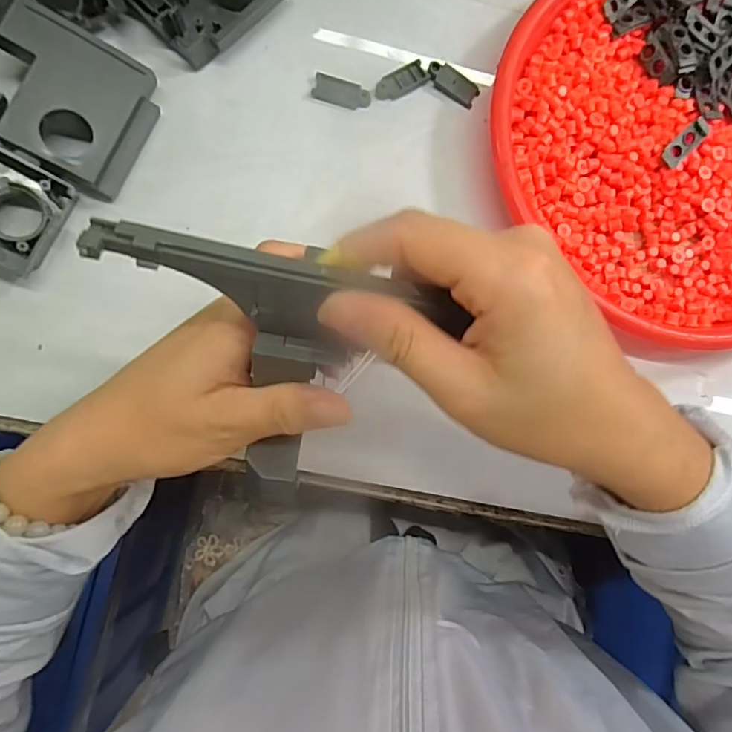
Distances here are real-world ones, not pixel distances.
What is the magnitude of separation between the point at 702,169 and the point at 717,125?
0.111ft

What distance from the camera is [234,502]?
0.46 metres

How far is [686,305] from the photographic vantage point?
0.31 metres

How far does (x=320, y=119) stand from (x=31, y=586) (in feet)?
0.94

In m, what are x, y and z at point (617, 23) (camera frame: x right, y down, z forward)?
(0.159, -0.216, 0.322)

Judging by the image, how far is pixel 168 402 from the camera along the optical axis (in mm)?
202

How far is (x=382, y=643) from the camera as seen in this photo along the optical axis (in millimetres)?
231

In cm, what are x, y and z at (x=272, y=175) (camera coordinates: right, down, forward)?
(-5.6, -11.7, 33.5)

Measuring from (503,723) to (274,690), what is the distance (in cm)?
9.6

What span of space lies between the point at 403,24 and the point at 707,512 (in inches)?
13.25

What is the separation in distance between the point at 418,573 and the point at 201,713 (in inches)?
4.56

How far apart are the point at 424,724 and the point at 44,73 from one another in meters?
0.36

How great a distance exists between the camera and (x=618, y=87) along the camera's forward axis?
12.81 inches

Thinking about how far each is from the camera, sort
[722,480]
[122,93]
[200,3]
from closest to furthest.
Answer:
[722,480] < [122,93] < [200,3]

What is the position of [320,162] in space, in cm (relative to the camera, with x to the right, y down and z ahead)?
(-2.7, -12.6, 33.3)

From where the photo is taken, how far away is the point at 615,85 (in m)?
0.32

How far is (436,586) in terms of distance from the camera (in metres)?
0.27

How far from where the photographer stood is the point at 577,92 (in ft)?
1.04

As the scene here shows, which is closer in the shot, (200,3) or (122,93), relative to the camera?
(122,93)

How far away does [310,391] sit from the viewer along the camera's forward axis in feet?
0.63

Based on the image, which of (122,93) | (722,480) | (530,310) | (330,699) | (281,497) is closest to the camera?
(530,310)

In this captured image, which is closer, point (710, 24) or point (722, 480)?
point (722, 480)

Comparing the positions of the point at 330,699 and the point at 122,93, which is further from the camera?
the point at 122,93
